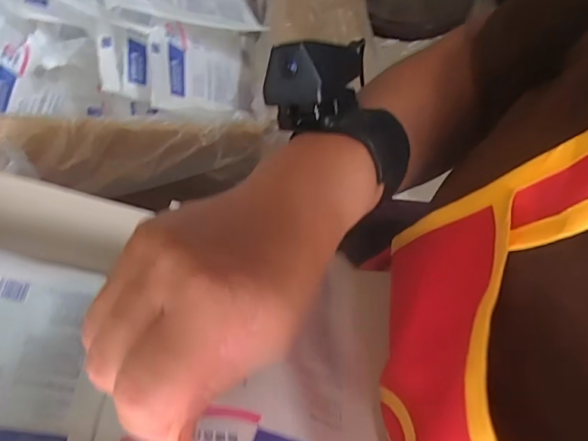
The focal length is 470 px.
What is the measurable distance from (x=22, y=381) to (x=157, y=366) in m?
0.31

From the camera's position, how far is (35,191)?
1.031 ft

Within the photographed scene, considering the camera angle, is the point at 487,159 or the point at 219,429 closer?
the point at 219,429

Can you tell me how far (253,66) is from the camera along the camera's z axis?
0.67 meters

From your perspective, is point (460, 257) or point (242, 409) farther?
point (460, 257)

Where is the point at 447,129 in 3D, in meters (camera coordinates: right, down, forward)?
(0.089, -0.053, 0.278)

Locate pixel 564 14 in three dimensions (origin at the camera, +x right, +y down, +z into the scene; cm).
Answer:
(14.0, -10.6, 25.1)

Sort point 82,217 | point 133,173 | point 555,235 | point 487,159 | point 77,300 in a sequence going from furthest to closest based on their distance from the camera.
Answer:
point 133,173
point 77,300
point 82,217
point 487,159
point 555,235

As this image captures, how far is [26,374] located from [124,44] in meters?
0.41

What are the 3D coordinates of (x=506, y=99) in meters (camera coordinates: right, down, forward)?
(0.119, -0.067, 0.268)

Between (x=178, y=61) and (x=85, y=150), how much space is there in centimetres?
15.3

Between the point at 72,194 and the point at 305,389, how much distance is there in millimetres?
209

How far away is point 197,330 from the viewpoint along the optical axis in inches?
5.96

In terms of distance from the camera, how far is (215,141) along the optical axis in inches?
20.70

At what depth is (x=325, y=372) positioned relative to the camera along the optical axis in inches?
9.40

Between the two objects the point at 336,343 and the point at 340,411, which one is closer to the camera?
the point at 340,411

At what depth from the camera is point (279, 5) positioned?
2.128 feet

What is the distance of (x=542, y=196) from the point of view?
0.18 m

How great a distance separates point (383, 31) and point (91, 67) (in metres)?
0.99

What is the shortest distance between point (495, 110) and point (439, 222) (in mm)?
86

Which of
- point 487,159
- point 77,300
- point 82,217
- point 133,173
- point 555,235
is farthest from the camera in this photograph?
point 133,173

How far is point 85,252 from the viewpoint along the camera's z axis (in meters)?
0.41

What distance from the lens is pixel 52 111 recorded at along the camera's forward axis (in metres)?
0.64
